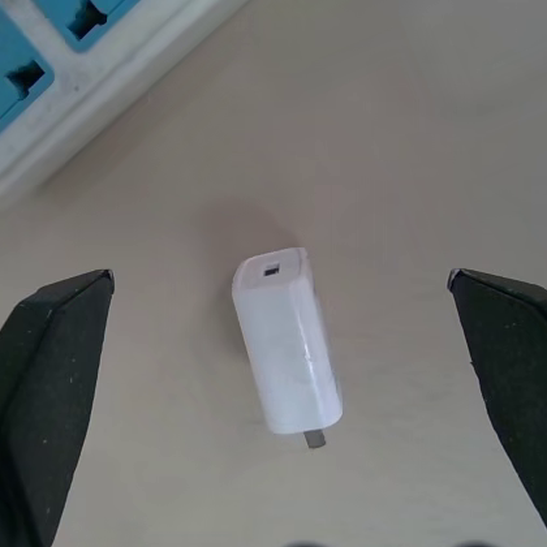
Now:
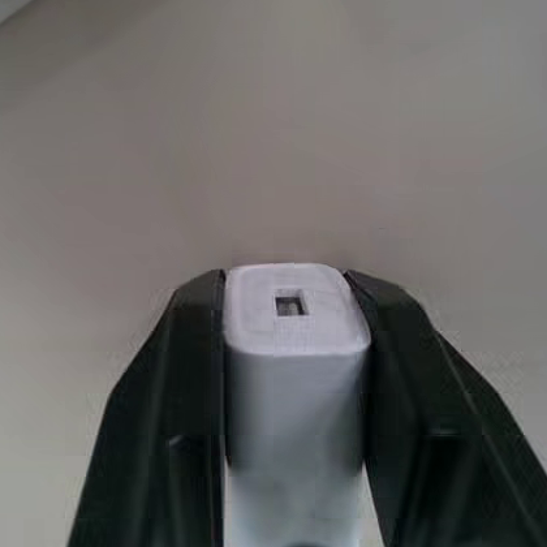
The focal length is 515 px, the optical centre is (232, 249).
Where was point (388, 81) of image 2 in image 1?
[307, 123]
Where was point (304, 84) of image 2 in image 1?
[259, 131]
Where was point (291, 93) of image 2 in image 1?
[253, 137]
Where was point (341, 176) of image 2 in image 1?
[290, 181]
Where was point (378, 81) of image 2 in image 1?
[301, 123]
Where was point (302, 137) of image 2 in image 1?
[263, 161]
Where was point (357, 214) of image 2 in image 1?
[303, 202]
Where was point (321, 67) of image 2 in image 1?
[267, 120]
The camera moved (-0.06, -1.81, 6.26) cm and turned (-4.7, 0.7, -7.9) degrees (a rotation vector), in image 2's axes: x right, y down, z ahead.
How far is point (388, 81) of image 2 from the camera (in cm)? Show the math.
Same point in image 1: (307, 123)
Lens distortion: small
With the camera's turn undone = (307, 123) rotated by (4.7, -0.7, 7.9) degrees = (322, 89)
Shift in x = 322 − 388 = -66 px
Pixels from centre = 322 − 232 = 90 px
Depth = (focal length × move right − pixels from centre × move ahead) ÷ shift = (515 × (-0.06) − 90 × 6.26) ÷ (-66) = (-30.9 − 563.4) ÷ (-66) = -594.3 ÷ (-66) = 9.0 cm
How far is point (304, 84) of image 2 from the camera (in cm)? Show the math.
Same point in image 1: (259, 131)
Lens distortion: small
With the camera's turn undone = (259, 131) rotated by (4.7, -0.7, 7.9) degrees = (272, 90)
Shift in x = 272 − 304 = -32 px
Pixels from centre = 272 − 232 = 40 px
Depth = (focal length × move right − pixels from centre × move ahead) ÷ shift = (515 × (-0.06) − 40 × 6.26) ÷ (-32) = (-30.9 − 250.4) ÷ (-32) = -281.3 ÷ (-32) = 8.8 cm
